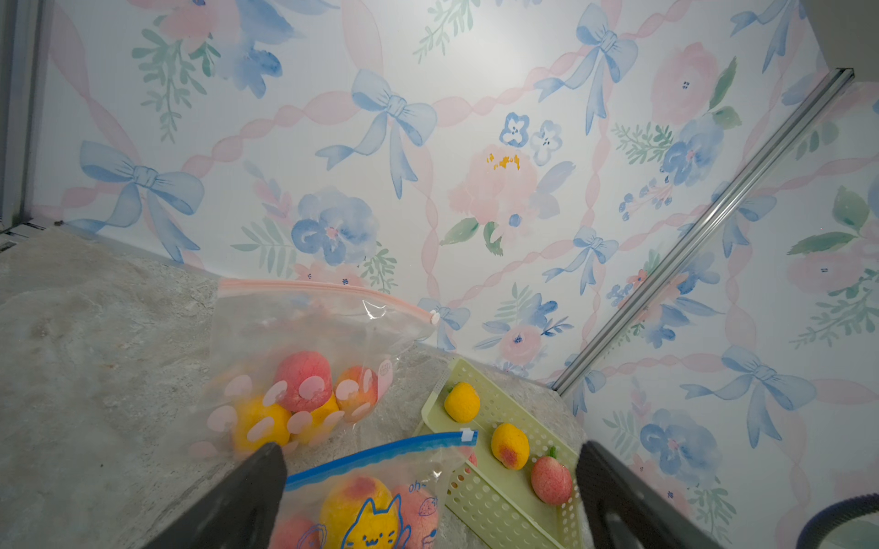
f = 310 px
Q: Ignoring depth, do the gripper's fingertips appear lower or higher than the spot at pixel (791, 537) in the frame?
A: Higher.
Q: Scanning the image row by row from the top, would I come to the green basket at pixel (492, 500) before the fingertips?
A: No.
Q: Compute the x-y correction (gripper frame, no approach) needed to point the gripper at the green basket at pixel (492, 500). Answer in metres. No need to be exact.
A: 0.07 metres to the right, 0.31 metres down.
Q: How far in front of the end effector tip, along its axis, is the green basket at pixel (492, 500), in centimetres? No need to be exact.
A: 16 centimetres.
